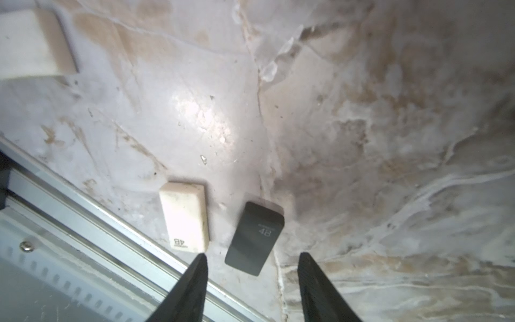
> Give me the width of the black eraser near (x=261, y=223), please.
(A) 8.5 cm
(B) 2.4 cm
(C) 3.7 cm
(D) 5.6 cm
B
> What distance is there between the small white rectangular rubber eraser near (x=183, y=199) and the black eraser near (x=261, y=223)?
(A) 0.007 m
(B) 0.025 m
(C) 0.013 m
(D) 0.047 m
D
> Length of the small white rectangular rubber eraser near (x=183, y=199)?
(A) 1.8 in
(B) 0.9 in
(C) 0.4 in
A
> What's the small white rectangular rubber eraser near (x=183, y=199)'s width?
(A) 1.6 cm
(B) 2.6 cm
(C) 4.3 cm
B
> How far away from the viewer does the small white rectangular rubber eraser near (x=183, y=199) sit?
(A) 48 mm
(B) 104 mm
B
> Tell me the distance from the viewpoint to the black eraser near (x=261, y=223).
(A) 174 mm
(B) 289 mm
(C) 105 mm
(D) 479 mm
C
